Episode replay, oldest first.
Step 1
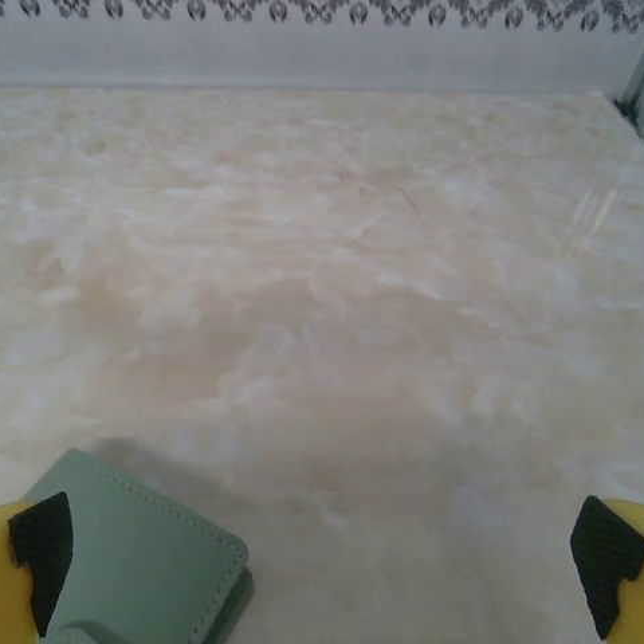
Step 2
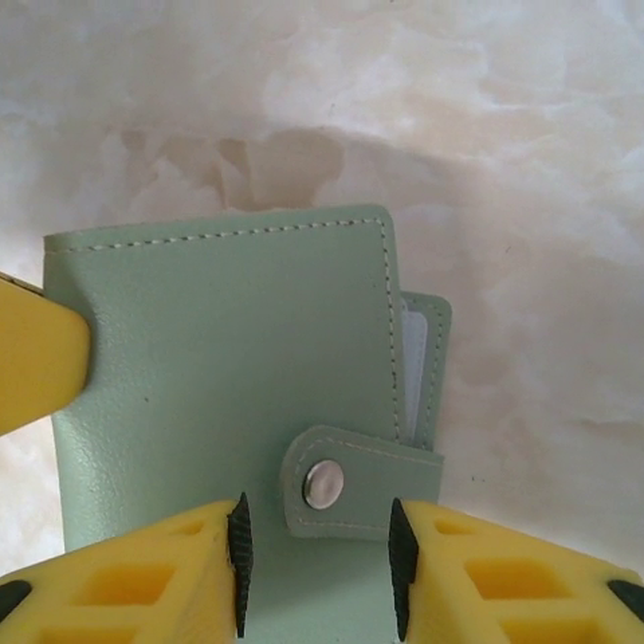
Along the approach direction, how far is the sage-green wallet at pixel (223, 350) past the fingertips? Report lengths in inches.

0.7 in

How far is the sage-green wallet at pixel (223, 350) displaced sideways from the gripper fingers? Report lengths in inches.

Left: 0.7 in

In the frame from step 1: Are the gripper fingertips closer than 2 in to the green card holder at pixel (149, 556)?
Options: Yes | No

No

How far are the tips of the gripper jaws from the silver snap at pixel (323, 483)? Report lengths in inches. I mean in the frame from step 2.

0.4 in

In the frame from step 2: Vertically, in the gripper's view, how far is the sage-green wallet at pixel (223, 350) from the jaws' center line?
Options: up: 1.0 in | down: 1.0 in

up: 1.0 in

